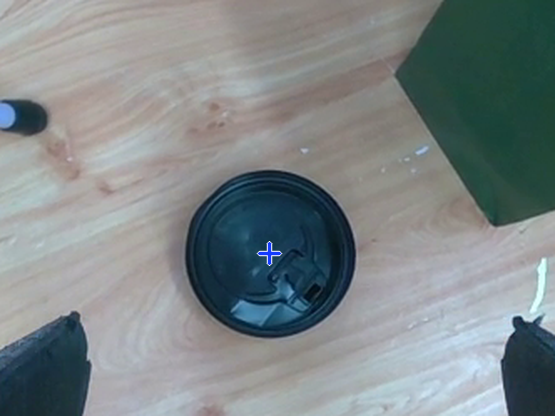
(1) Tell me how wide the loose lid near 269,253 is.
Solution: about 9.3 centimetres
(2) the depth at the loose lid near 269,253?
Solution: about 40.3 centimetres
